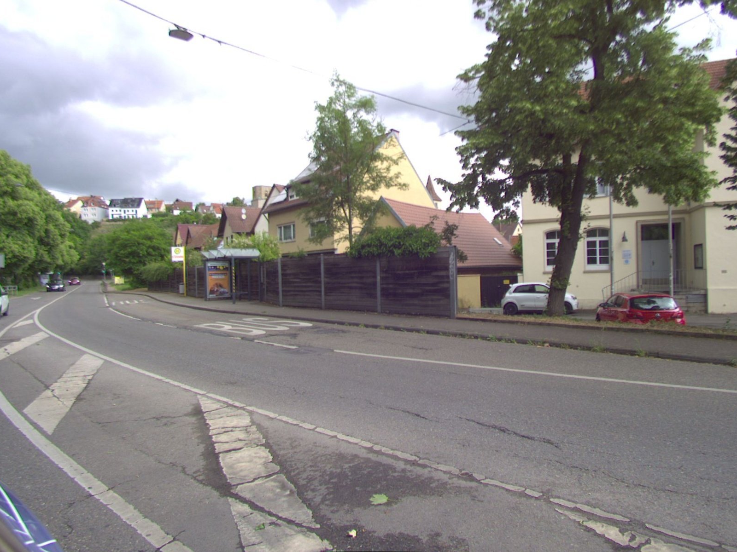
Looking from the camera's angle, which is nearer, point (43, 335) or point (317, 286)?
point (43, 335)

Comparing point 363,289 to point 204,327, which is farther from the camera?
point 363,289

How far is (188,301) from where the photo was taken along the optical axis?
27.9m

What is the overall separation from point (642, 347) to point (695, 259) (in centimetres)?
1711

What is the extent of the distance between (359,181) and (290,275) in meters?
5.41

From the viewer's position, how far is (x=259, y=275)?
2328 cm

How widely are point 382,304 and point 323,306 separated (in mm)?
3091

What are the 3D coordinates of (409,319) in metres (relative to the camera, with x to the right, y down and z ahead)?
(1.23, 1.26, 13.71)

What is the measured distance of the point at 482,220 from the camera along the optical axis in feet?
128

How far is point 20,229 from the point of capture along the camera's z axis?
165ft

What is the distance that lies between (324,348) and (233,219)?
168 ft

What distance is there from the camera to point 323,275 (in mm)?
17542

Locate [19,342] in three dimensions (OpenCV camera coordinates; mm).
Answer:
(-8588, 1602, 11418)

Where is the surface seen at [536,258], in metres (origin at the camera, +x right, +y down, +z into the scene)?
(9.00, -0.89, 24.53)

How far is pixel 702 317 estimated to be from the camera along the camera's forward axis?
18.8 metres

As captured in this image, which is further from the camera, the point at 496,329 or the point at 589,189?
the point at 589,189

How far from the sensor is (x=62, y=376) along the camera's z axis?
7.34 meters

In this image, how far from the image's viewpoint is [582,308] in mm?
23601

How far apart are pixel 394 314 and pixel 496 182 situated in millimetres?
5548

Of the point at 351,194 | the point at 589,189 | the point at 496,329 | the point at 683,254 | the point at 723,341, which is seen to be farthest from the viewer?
the point at 683,254

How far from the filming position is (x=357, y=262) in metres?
16.2

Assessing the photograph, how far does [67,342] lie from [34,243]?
52433mm

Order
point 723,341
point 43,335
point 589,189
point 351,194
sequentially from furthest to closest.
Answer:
point 351,194
point 589,189
point 43,335
point 723,341
